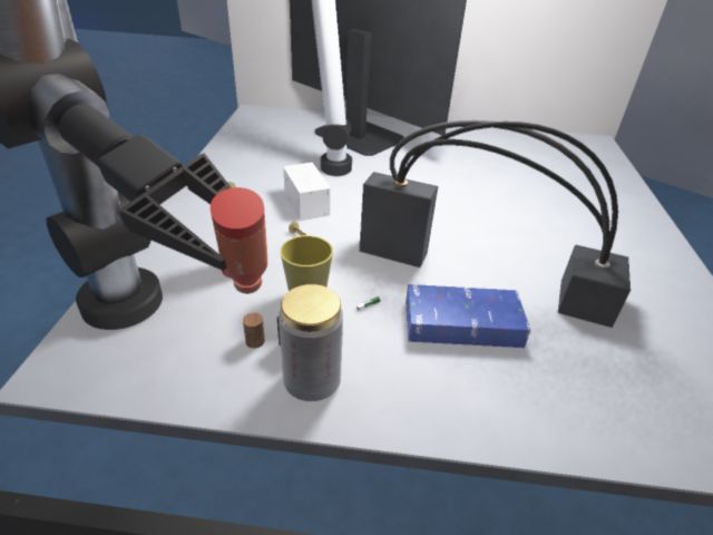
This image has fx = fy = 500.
- I'd like the distance from the camera to pixel 411,163.
A) 1618 millimeters
B) 5817 millimeters
C) 3068 millimeters
D) 853 millimeters
- D
- Estimate how far from the lens pixel 359,144 is.
A) 1357 millimeters
B) 2876 millimeters
- A
- is the camera less than 2000 millimeters away from the box @ 306,191
A) No
B) Yes
- B
- From the camera's point of view, which is nearer: pixel 11,99 or the bottle @ 241,236?
A) the bottle @ 241,236
B) pixel 11,99
- A
- For this image, is the monitor @ 384,62 less than 3000 millimeters away from the camera?
A) Yes
B) No
- A
- Pixel 248,324 is how far from the camera?
A) 351 millimeters
B) 165 millimeters
C) 744 millimeters
- C
- For this image, determine the depth of pixel 255,314.
A) 761 millimeters
B) 504 millimeters
C) 333 millimeters
- A
- Now find how far the monitor @ 384,62 is from the box @ 306,191.
A) 451 millimeters
B) 3262 millimeters
C) 873 millimeters
D) 1687 millimeters
- A
